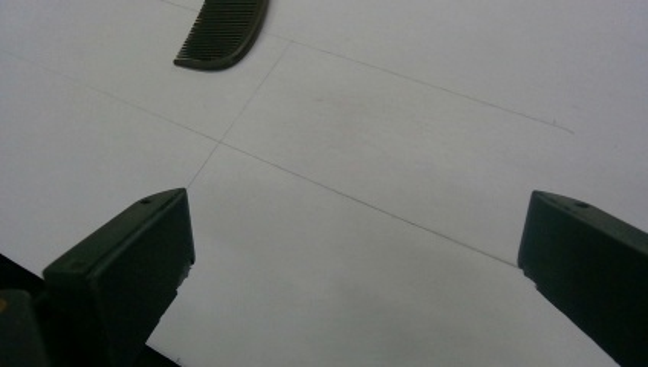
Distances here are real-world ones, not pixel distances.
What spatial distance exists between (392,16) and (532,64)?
0.332 feet

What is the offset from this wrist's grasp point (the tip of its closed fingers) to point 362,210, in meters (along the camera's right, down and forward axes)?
(0.013, 0.008, 0.068)

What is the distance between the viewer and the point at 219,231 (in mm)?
180

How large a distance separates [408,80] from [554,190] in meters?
0.106

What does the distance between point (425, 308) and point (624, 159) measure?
0.143m

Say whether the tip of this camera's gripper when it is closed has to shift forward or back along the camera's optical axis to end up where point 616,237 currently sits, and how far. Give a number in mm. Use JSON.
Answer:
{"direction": "back", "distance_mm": 46}

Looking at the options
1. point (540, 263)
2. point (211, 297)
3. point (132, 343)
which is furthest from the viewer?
point (211, 297)

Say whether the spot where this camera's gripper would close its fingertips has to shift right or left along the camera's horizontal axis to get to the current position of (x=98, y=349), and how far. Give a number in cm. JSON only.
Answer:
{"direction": "left", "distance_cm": 4.8}

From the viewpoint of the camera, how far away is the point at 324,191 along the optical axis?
0.611 ft

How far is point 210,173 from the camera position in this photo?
0.194 meters

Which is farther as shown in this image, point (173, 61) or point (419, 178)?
point (173, 61)

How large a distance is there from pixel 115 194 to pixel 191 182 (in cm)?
4.5

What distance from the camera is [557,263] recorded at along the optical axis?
0.080 metres

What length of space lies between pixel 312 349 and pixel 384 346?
3.3 centimetres

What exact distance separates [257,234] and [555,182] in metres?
0.166

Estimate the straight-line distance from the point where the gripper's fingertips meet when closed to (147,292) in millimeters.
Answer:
65

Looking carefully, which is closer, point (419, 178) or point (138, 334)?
point (138, 334)

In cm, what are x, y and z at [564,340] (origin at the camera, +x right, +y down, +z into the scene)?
(11.0, 7.2, 15.0)

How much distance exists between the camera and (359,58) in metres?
0.226

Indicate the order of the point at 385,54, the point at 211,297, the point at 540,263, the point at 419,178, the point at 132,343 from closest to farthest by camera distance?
1. the point at 132,343
2. the point at 540,263
3. the point at 211,297
4. the point at 419,178
5. the point at 385,54

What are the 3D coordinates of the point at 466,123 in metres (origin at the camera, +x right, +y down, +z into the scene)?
(0.087, -0.036, 0.201)

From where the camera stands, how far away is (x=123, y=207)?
187 millimetres

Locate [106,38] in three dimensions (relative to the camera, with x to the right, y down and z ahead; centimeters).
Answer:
(-16.1, -10.7, 24.4)

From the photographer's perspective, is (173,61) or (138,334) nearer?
(138,334)

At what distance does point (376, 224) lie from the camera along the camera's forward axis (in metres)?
0.177

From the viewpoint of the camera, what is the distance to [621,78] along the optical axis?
0.684 feet

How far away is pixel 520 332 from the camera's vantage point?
6.01 inches
